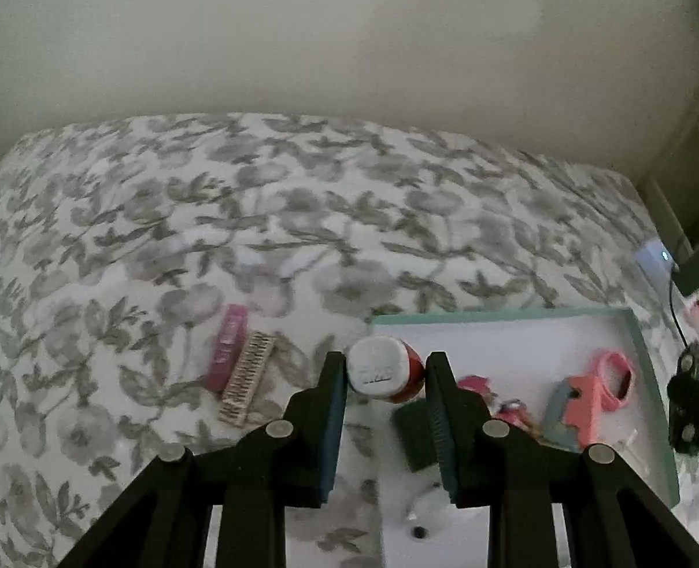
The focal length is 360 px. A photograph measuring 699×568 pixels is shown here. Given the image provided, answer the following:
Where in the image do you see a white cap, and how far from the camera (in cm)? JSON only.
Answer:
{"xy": [378, 373], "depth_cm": 11.0}

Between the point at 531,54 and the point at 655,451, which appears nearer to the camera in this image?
the point at 655,451

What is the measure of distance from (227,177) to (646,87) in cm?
67.8

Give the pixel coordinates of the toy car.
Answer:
[685,377]

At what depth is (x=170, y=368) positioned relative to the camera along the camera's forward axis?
27.9 centimetres

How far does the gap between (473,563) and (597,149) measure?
2.166 feet

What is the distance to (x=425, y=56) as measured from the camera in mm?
431

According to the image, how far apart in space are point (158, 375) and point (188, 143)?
331 millimetres

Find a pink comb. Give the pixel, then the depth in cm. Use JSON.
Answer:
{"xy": [231, 355], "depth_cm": 27.9}

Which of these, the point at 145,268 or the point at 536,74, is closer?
the point at 145,268

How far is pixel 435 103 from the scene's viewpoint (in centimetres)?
49.1

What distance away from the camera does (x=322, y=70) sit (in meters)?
0.461

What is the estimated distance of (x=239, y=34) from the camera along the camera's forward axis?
0.412 metres

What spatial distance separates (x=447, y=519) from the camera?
204 mm

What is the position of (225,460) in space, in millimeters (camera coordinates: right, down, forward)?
(-30, 42, 73)

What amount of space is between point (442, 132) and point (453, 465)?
50.5 centimetres

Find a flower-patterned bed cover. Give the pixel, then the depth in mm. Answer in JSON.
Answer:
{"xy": [211, 222], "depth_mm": 360}

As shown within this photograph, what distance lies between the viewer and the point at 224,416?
24.9cm

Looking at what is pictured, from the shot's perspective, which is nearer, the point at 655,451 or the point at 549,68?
the point at 655,451

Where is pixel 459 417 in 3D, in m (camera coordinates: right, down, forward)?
(0.027, 0.034, 0.082)

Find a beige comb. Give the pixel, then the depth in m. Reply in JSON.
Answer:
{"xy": [248, 378], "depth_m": 0.266}

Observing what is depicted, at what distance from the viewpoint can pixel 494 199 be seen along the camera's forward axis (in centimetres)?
41.3
